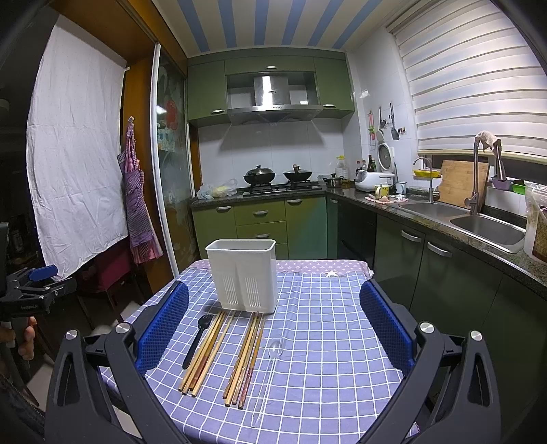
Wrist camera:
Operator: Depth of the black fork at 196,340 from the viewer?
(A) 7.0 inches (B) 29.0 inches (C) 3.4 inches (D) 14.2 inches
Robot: D
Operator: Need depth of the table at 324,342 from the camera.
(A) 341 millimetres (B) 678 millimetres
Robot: A
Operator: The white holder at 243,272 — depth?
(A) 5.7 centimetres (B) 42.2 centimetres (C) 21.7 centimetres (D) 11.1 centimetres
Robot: B
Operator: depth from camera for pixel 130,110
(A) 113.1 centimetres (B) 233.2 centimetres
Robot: A
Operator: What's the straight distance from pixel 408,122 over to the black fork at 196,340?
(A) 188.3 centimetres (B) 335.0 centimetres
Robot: A
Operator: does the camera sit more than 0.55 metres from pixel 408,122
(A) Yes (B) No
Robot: A
